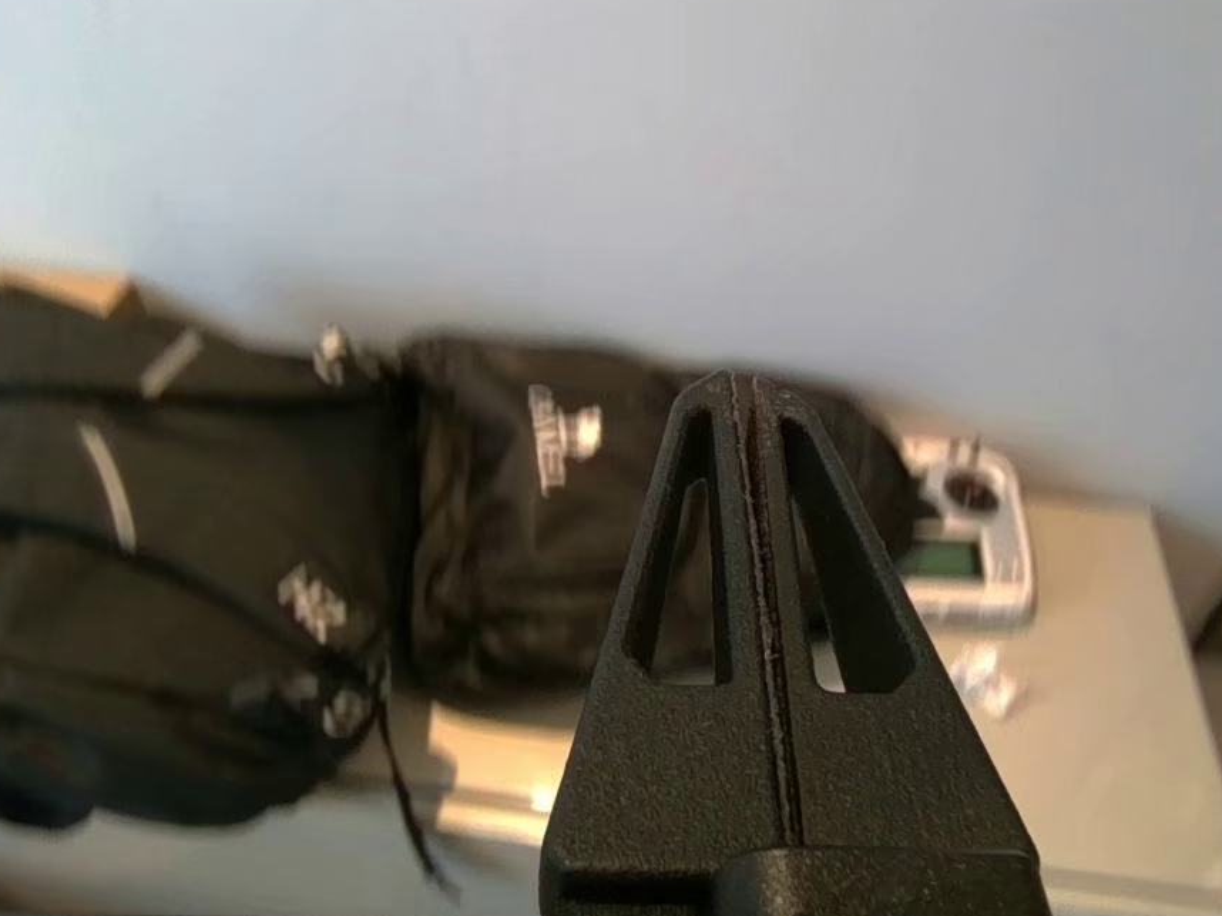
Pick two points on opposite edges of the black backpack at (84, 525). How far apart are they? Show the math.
True span ≈ 30.8 cm
Opposite edges: (84, 314), (84, 816)
Span in the image = 816 - 314 = 502 px
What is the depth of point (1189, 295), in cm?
66.1
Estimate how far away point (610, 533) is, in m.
0.640
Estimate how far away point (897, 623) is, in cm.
8.9
